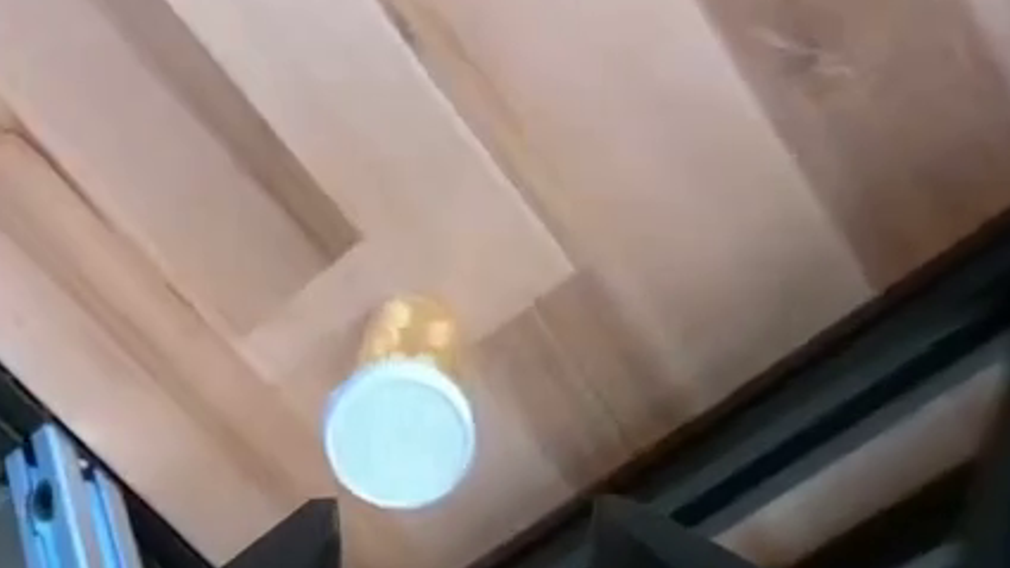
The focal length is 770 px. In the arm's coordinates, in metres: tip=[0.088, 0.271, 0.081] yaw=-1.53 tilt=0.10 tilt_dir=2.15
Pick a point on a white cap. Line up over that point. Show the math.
White cap: at (398, 431)
Where the gripper would land: (480, 329)
Gap right in the picture ≈ -0.015 m
Gap up in the picture ≈ 0.000 m
Picture right, in the arm's axes = (cos(yaw), sin(yaw)) = (cos(-1.53), sin(-1.53)) = (0.041, -0.999)
Picture up, in the arm's axes = (-sin(yaw), cos(yaw)) = (0.999, 0.041)
Move = gap right · picture right + gap up · picture up = -0.015 · (0.041, -0.999) + 0.000 · (0.999, 0.041) = (-0.001, 0.015) m
New position = tip + move = (0.088, 0.271) + (-0.001, 0.015) = (0.087, 0.286) m
Length of the move = √((-0.001)² + 0.015²) = 0.015 m
Already lined up (within 0.02 m)? 0.015 < 0.02, so yes
